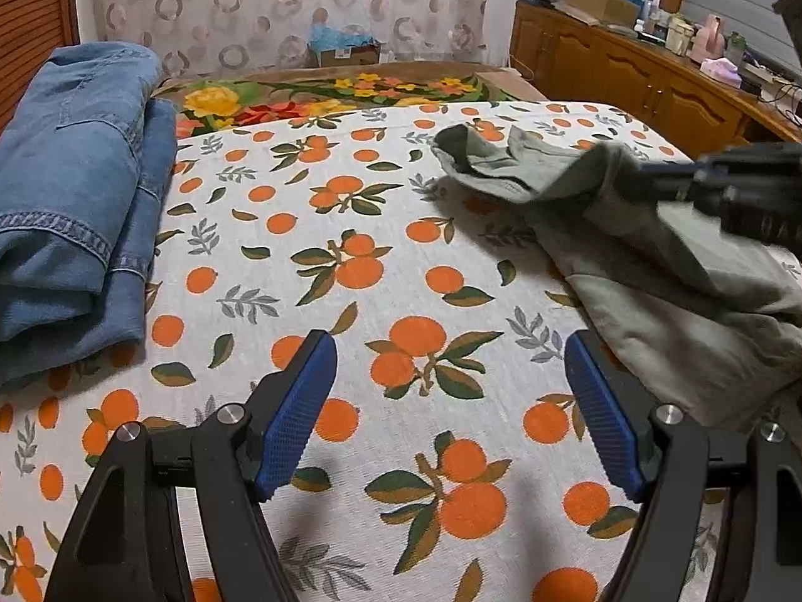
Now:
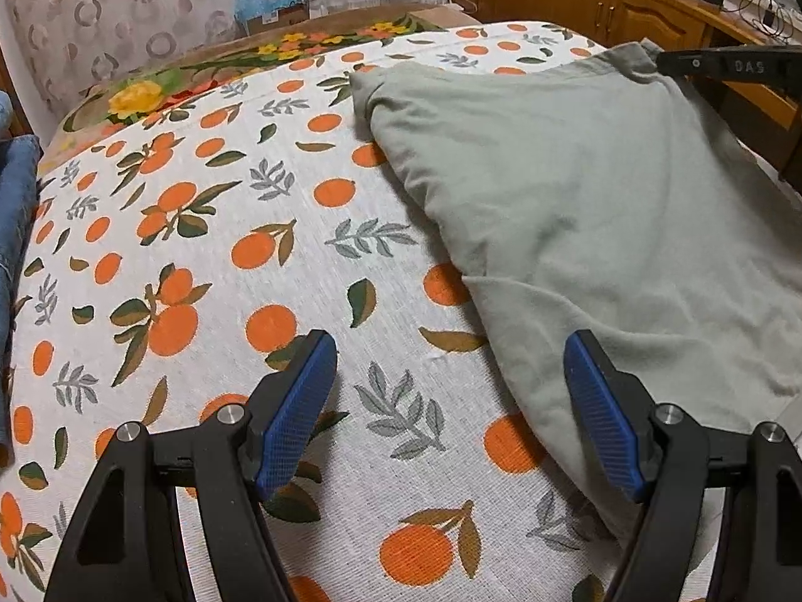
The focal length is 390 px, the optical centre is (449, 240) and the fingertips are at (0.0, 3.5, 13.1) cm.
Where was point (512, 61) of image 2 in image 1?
[588, 136]
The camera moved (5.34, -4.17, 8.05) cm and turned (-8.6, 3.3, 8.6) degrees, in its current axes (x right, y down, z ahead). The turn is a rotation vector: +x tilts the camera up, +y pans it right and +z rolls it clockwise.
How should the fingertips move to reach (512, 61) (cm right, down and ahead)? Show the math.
In image 1: (588, 136)
Lens distortion: too large to triangulate
Depth by eye: about 29.1 cm
Right of the camera: about 5.1 cm
Down from the camera: about -14.5 cm
From the fingertips = (right, down, depth) - fingertips = (5.1, -14.5, 29.1) - (0.0, 3.5, 13.1) = (5.1, -18.0, 16.0) cm
Between the fingers? no
